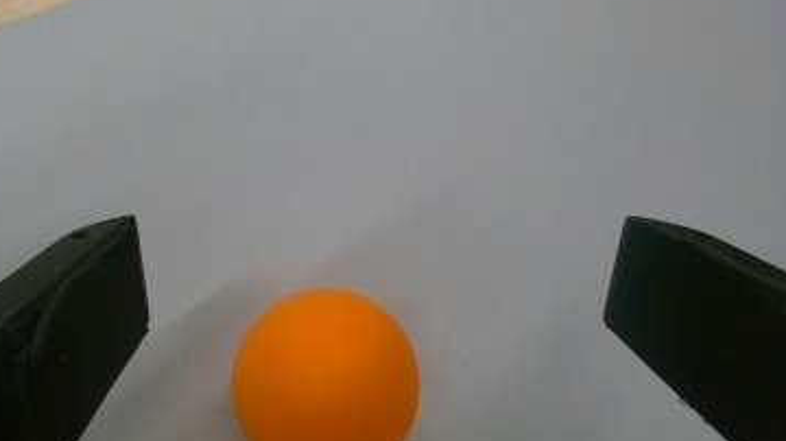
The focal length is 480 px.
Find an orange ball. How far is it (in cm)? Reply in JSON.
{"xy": [326, 385], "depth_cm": 9.0}
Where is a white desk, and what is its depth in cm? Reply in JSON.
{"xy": [429, 105], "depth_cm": 17.6}
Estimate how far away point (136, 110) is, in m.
0.156
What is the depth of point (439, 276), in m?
0.143
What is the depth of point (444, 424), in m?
0.123
